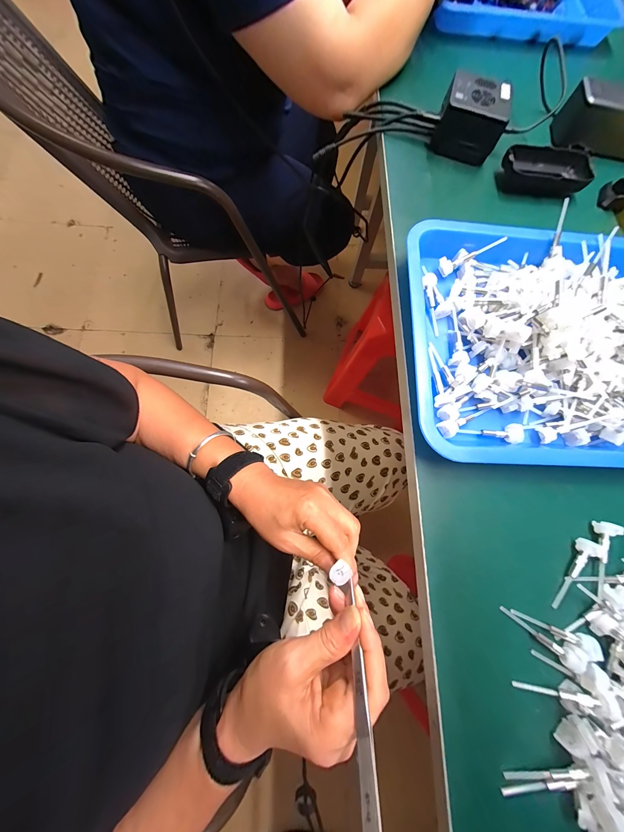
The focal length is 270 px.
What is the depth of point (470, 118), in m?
0.32
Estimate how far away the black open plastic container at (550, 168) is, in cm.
34.7
